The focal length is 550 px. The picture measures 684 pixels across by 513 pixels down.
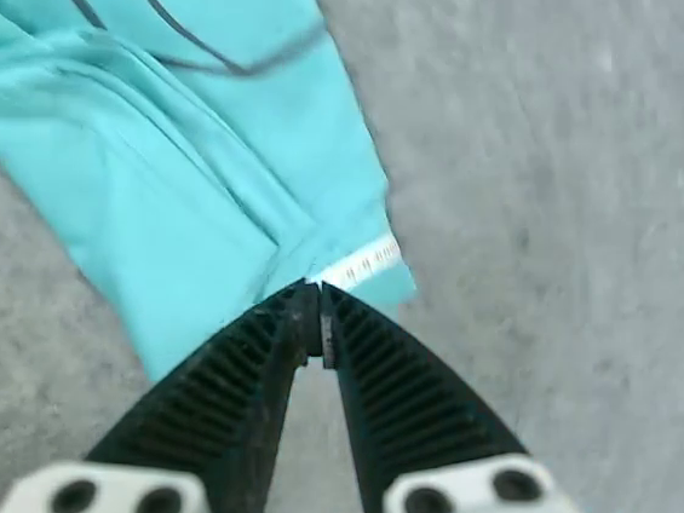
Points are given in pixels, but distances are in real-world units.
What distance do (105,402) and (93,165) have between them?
0.353ft

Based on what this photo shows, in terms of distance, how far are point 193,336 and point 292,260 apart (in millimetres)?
55

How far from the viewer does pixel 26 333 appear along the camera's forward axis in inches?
8.76

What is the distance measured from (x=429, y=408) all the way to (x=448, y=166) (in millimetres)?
165

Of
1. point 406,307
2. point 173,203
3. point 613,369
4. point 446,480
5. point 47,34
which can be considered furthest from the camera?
point 613,369

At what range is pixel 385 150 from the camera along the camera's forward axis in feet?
0.76

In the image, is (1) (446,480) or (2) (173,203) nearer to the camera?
(1) (446,480)

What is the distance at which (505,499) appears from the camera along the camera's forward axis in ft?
0.25

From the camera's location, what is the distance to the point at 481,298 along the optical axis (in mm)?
276

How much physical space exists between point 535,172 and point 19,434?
0.847ft

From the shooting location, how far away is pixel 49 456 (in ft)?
0.82

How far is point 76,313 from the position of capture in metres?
0.22

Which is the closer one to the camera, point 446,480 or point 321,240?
point 446,480

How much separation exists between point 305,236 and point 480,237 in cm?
8.5

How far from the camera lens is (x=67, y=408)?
0.791ft

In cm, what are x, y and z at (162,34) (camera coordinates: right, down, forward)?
(-6.4, -7.9, 19.2)

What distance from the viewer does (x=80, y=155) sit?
0.20 m

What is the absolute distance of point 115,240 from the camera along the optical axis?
216mm

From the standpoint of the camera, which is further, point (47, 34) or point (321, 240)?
point (321, 240)

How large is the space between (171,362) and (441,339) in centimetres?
13.1

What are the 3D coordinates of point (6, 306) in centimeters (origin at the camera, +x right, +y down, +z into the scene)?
(-13.2, 2.0, 21.6)

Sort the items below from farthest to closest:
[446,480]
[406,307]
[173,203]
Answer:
[406,307] > [173,203] > [446,480]

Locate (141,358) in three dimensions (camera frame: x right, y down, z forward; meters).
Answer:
(-0.087, 0.044, 0.240)
